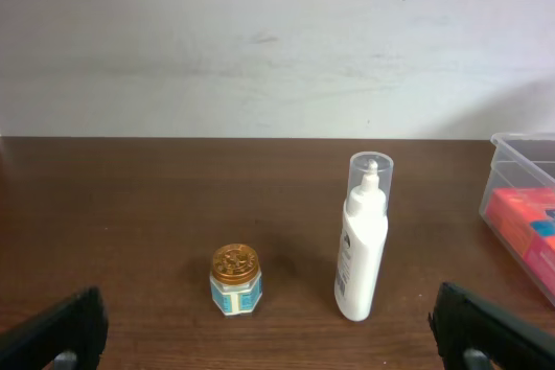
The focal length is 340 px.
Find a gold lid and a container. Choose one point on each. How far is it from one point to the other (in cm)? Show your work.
Gold lid: pixel (235, 266), depth ≈ 27.4 cm
Container: pixel (541, 209), depth ≈ 32.0 cm
Offset in the image plane ≈ 28.9 cm
Depth offset = 32.0 − 27.4 = 4.6 cm
Total distance = √(offset in the image plane² + depth offset²) = √(28.9² + 4.6²) = 29.3 cm
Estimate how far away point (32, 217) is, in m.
0.422
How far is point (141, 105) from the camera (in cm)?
61.4
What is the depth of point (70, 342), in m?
0.079
